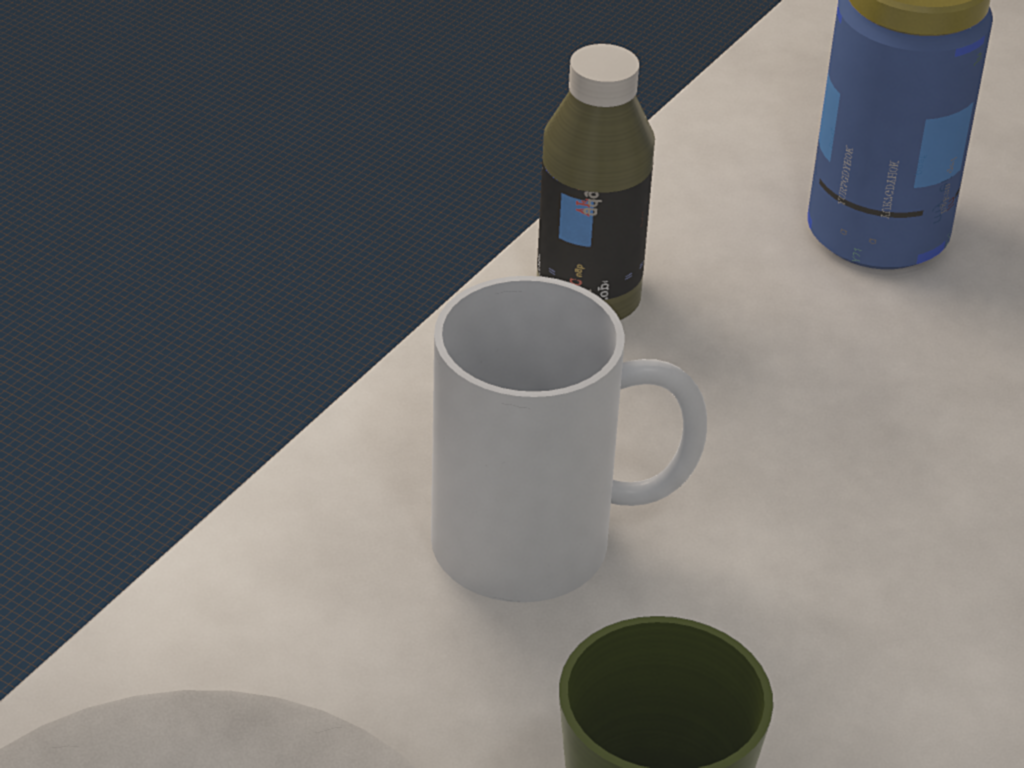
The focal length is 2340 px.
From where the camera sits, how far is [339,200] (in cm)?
266.4

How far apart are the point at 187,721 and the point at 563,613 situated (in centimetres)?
16.2

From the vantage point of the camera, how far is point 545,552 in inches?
36.78

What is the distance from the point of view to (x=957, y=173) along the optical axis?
3.612ft

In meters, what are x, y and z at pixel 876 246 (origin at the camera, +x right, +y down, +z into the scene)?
(0.173, -0.065, 1.112)

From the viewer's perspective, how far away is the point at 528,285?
934 mm

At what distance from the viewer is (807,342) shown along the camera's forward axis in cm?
108.4

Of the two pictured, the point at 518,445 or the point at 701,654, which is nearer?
the point at 701,654

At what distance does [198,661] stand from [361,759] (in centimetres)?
9.2

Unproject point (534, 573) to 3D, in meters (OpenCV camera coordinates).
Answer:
(0.009, 0.076, 0.941)

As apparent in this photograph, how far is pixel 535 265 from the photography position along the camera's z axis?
1121 millimetres

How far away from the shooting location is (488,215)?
265.2 cm

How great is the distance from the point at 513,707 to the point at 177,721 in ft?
0.424

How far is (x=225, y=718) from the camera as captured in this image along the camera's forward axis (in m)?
0.880

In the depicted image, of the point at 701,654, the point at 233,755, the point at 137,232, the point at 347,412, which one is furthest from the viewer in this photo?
the point at 137,232

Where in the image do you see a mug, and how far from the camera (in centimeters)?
(538,447), 89.6 centimeters

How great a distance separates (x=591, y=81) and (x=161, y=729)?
337 millimetres

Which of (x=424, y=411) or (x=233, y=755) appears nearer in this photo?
(x=233, y=755)
